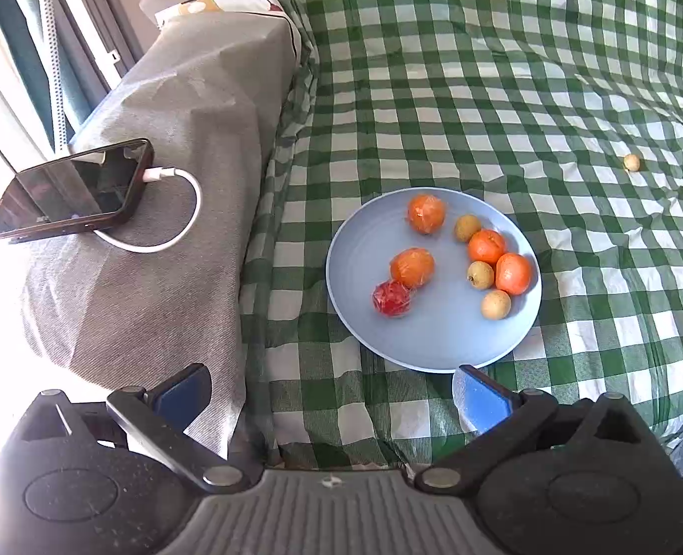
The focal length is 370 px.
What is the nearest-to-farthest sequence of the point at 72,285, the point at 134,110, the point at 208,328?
1. the point at 72,285
2. the point at 208,328
3. the point at 134,110

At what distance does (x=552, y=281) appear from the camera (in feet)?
1.080

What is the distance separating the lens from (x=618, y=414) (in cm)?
7.3

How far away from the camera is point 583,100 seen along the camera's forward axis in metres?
0.474

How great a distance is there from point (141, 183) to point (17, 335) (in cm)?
13.3

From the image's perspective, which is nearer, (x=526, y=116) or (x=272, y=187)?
(x=272, y=187)

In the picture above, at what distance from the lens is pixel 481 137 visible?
0.454 m

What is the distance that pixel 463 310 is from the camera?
0.319 metres

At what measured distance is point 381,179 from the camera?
16.51 inches

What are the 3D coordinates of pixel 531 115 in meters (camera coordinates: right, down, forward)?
(0.288, -0.244, 0.471)

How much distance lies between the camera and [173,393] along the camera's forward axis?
10.1 centimetres

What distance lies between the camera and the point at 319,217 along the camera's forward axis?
39.7cm

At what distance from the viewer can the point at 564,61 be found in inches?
19.33

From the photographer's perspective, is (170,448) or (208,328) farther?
(208,328)

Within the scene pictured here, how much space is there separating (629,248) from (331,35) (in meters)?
0.551

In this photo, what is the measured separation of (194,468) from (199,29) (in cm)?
48.6

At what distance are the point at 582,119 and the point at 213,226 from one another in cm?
56.1

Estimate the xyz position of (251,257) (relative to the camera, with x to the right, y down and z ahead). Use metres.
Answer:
(-0.088, -0.019, 0.354)

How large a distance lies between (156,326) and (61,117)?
1.900 feet

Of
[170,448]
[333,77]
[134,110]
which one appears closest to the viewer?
[170,448]

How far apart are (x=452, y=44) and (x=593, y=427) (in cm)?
63.2

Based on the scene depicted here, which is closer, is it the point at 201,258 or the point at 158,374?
the point at 158,374

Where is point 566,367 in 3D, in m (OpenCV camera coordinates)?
(0.204, 0.081, 0.285)
